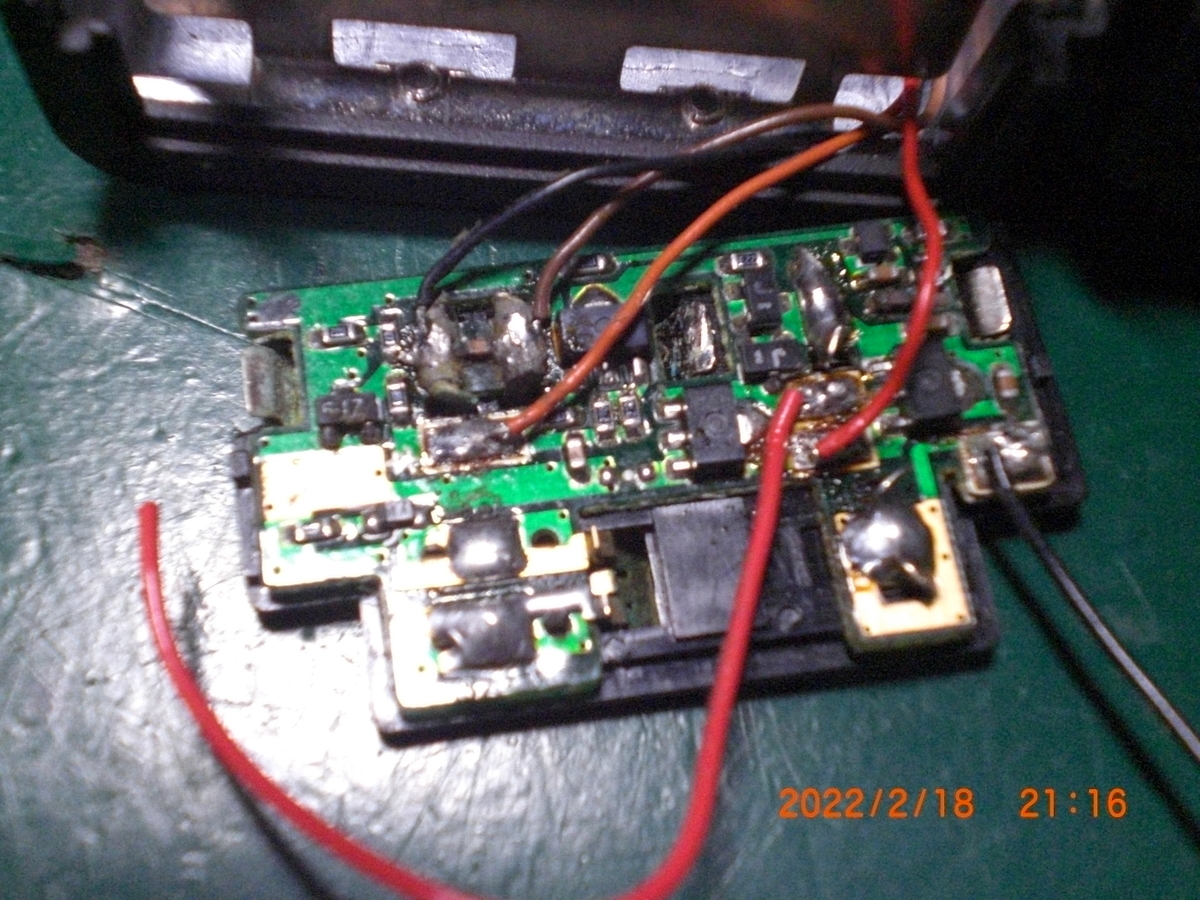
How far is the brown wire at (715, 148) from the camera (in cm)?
9.1
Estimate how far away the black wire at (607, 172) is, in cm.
9.1
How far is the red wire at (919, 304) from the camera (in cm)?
9.0
